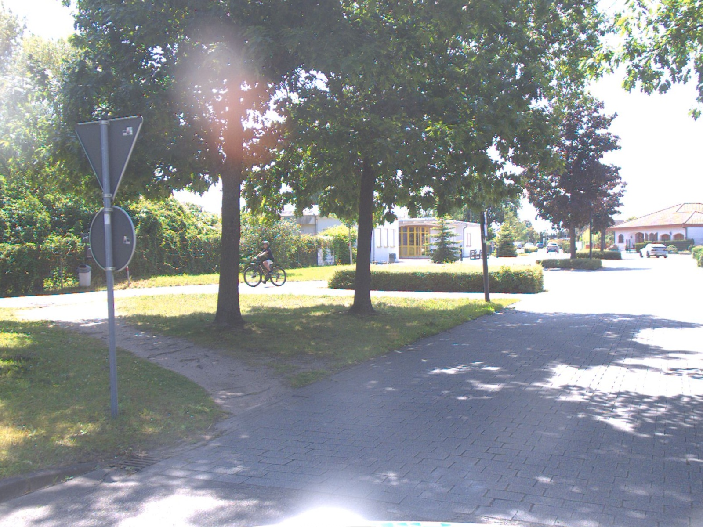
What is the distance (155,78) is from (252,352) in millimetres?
4313

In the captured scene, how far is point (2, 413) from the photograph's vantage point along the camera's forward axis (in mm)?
6838

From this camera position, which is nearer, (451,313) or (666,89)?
(666,89)

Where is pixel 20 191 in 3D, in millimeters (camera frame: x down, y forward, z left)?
(-2712, 28083, 13055)

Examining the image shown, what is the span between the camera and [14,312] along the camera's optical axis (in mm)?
16919

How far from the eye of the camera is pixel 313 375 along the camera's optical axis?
886 cm

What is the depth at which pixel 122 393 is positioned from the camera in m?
7.73

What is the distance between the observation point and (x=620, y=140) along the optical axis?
43.0 m

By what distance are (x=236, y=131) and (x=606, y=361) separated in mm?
7211

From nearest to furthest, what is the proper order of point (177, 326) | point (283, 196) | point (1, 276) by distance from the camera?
point (177, 326), point (283, 196), point (1, 276)

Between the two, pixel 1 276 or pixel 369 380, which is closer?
pixel 369 380

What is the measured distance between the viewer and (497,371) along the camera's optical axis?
354 inches

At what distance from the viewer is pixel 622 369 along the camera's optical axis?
8.90 meters

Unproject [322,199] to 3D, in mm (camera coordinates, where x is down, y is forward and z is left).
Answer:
(-1499, 17287, 715)

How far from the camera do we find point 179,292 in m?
21.6

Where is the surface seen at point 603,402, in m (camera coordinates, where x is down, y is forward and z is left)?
(1.33, 7.08, -2.52)

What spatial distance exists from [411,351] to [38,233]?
20154 mm

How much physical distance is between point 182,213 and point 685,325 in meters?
23.3

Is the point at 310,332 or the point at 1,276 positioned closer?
the point at 310,332

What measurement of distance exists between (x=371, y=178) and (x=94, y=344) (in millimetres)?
6897

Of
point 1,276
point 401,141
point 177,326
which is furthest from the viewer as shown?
point 1,276

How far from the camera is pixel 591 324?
1333cm

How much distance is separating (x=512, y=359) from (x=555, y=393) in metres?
2.27
